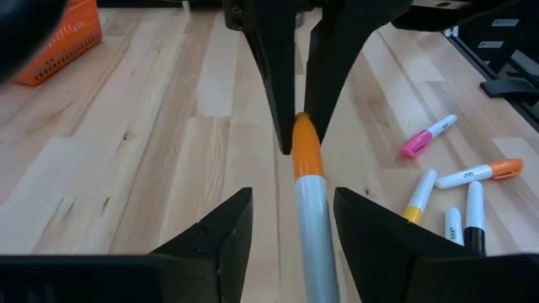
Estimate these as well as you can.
**Question:** Assuming the camera doesn't move, which way should the orange-capped marker at (506, 168) be pushed sideways so it sits in the horizontal centre of the image? Return JSON.
**Answer:** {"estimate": "left"}

**Question:** In the picture, would the pink marker at (414, 146) be moved right or left to get to the orange bin at (76, 37)? Return JSON.
**Answer:** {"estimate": "left"}

**Question:** Ignoring horizontal offset, is the orange bin at (76, 37) down or up from the orange-capped marker at (506, 168) in the frame? Return JSON.
**Answer:** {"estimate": "up"}

**Question:** Hey, in this wrist-cam shot, is the orange bin at (76, 37) down or up from the pink marker at (414, 146)? Return JSON.
**Answer:** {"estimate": "up"}

**Question:** To reach where the orange bin at (76, 37) sits, must the orange-capped marker at (506, 168) move closer to the camera or farther from the camera? Return JSON.
**Answer:** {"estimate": "farther"}

